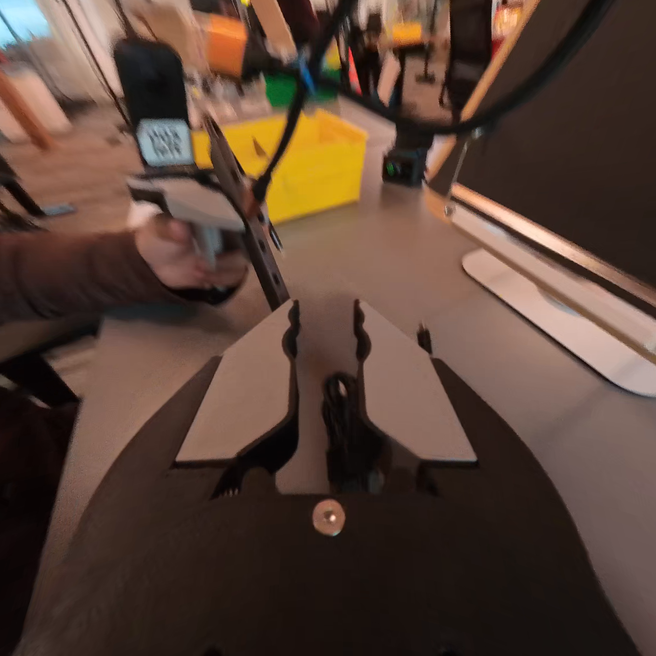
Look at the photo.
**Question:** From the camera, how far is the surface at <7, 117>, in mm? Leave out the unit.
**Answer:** 3814

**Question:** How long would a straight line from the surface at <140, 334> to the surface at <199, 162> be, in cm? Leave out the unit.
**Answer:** 39.0

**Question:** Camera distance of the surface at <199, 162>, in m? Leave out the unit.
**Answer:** 0.531

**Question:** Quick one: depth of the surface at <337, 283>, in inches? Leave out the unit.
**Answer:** 14.1

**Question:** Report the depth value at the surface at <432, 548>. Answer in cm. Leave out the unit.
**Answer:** 4.6

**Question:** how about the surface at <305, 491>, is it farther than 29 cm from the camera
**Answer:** nope

